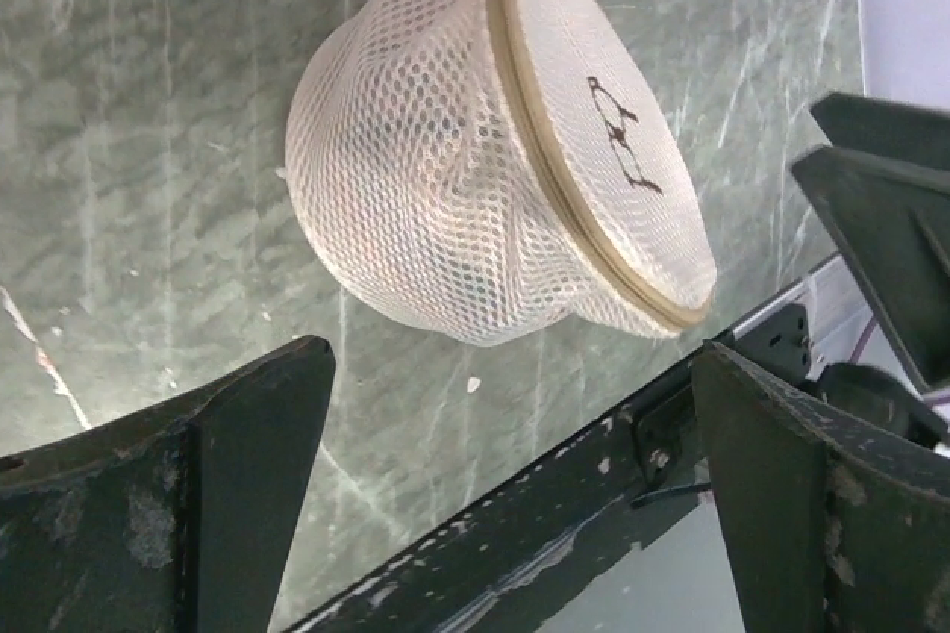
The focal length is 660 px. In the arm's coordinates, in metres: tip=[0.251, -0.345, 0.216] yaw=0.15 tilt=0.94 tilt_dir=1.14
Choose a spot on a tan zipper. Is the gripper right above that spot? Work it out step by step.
Tan zipper: pixel (678, 318)
Going straight down, the gripper lands at: (272, 259)
Offset right in the picture: about 0.098 m
Offset up in the picture: about -0.011 m
Picture right, in the arm's axes = (cos(yaw), sin(yaw)) = (cos(0.15), sin(0.15)) = (0.989, 0.149)
Picture up, in the arm's axes = (-sin(yaw), cos(yaw)) = (-0.149, 0.989)
Move = offset right * picture right + offset up * picture up = 0.098 * (0.989, 0.149) + (-0.011) * (-0.149, 0.989) = (0.099, 0.004) m
Target = tip + move = (0.251, -0.345) + (0.099, 0.004) = (0.350, -0.341) m
Length of the move = sqrt(0.099^2 + 0.004^2) = 0.099 m
Lined up (within 0.02 m)? 0.099 >= 0.02, so no
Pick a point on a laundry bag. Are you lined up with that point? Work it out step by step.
Laundry bag: pixel (491, 187)
Going straight down, the gripper lands at: (272, 259)
Offset right in the picture: about 0.036 m
Offset up in the picture: about 0.036 m
Picture right, in the arm's axes = (cos(yaw), sin(yaw)) = (cos(0.15), sin(0.15)) = (0.989, 0.149)
Picture up, in the arm's axes = (-sin(yaw), cos(yaw)) = (-0.149, 0.989)
Move = offset right * picture right + offset up * picture up = 0.036 * (0.989, 0.149) + 0.036 * (-0.149, 0.989) = (0.030, 0.041) m
Target = tip + move = (0.251, -0.345) + (0.030, 0.041) = (0.281, -0.304) m
Length of the move = sqrt(0.030^2 + 0.041^2) = 0.051 m
Lined up (within 0.02 m)? 0.051 >= 0.02, so no
